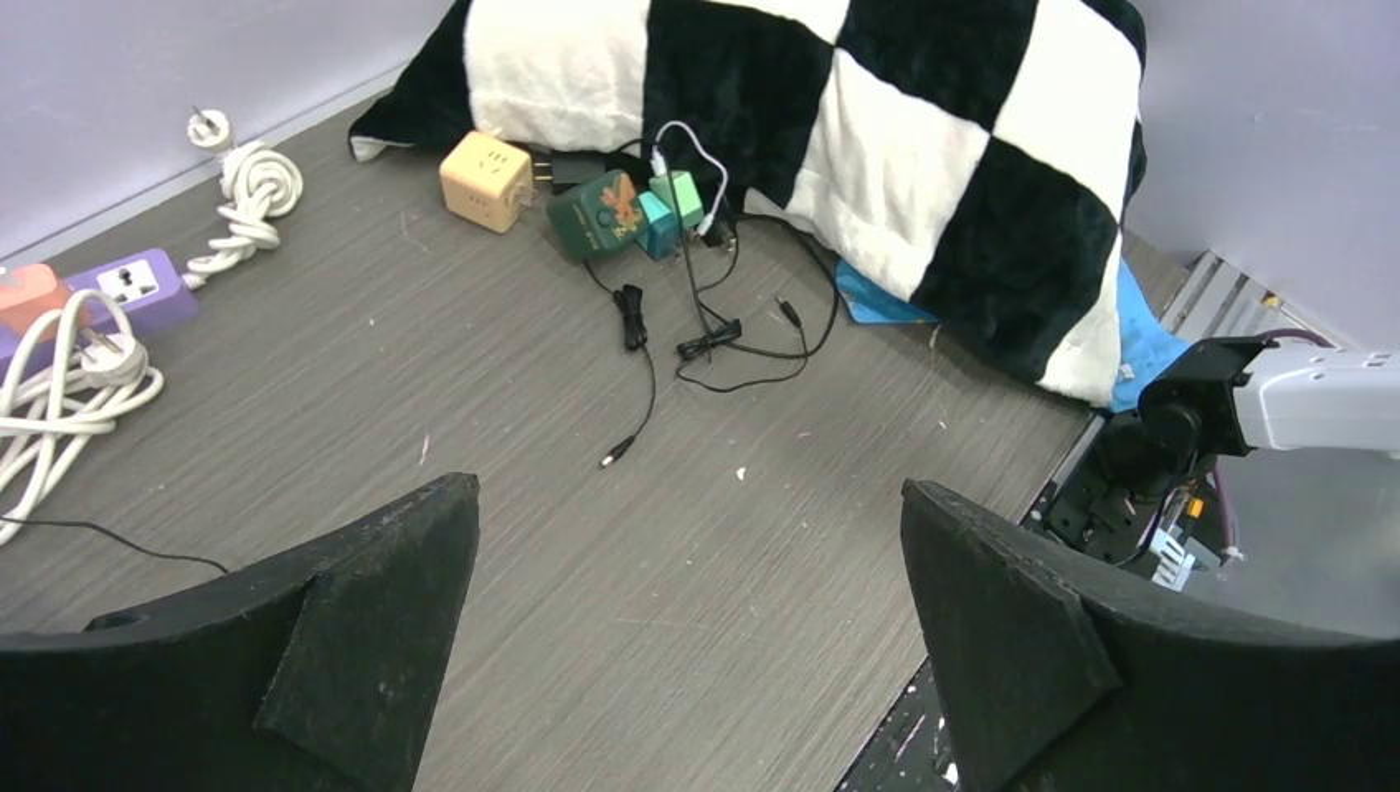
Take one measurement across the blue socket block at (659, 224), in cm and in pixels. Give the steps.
Physical span ~ 5.1 cm
Edges: (657, 260), (661, 200)
Span in the image = sqrt((661 - 657)**2 + (260 - 200)**2) = 60 px
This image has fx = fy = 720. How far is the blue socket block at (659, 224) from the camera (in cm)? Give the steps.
Depth = focal length * physical span / span in the image = 720 * 5.1 / 60 = 61.2 cm
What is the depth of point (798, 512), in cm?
55.4
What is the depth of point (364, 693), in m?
0.10
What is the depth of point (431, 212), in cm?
63.1
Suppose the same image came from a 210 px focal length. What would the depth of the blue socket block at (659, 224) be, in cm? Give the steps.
Depth = focal length * physical span / span in the image = 210 * 5.1 / 60 = 17.9 cm
